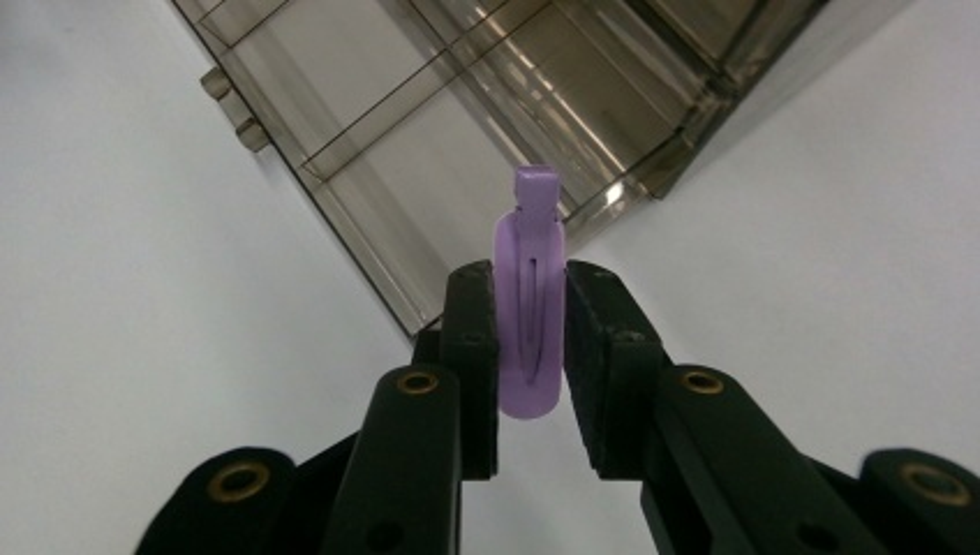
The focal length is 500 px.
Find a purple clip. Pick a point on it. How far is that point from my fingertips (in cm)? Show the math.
Where the fingertips would meet: at (528, 306), depth ≈ 11.2 cm
Purple clip: at (528, 241), depth ≈ 9.4 cm
Forward = object depth - fingertip depth = 9.4 - 11.2 = -1.8 cm
Right of the fingertips ≈ -0.2 cm
Down from the fingertips ≈ -1.3 cm
Straight-line distance = √(forward² + right² + down²) = √((-1.8)² + (-0.2)² + (-1.3)²) = 2.2 cm
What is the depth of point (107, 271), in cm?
19.2
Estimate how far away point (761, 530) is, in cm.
4.8
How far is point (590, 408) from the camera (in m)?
0.081
